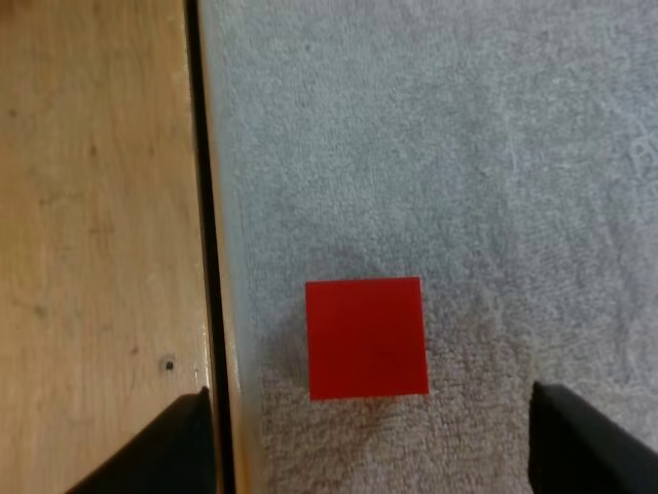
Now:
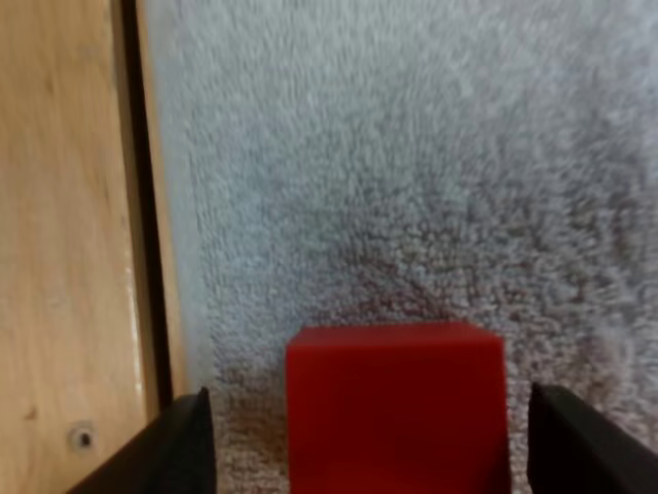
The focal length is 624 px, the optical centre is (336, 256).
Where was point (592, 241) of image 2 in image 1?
[477, 242]
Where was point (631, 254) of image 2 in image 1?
[500, 249]
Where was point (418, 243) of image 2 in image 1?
[376, 243]
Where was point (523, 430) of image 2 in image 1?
[440, 354]
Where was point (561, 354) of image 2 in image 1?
[461, 308]
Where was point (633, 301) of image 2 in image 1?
[502, 276]
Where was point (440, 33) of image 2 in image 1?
[387, 122]
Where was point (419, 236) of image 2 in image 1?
[377, 239]
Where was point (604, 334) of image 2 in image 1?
[485, 294]
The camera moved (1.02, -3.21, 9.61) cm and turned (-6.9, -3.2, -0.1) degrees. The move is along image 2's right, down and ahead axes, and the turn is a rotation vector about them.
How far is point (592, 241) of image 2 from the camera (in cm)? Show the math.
In image 1: (477, 242)
Lens distortion: small
Without the rotation = (477, 242) rotated by (6.9, 3.2, 0.1) degrees = (516, 166)
Parallax in x = 516 - 592 = -76 px
Pixels from centre = 516 - 336 = 180 px
Depth = (focal length · move right - pixels from centre · move ahead) / parallax = (624 · 1.02 - 180 · 9.61) / (-76) = (636.48 - 1729.8) / (-76) = -1093.32 / (-76) = 14.4 cm
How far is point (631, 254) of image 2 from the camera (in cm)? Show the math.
In image 1: (500, 249)
Lens distortion: small
Without the rotation = (500, 249) rotated by (6.9, 3.2, 0.1) degrees = (540, 173)
Parallax in x = 540 - 631 = -91 px
Pixels from centre = 540 - 336 = 204 px
Depth = (focal length · move right - pixels from centre · move ahead) / parallax = (624 · 1.02 - 204 · 9.61) / (-91) = (636.48 - 1960.44) / (-91) = -1323.96 / (-91) = 14.5 cm
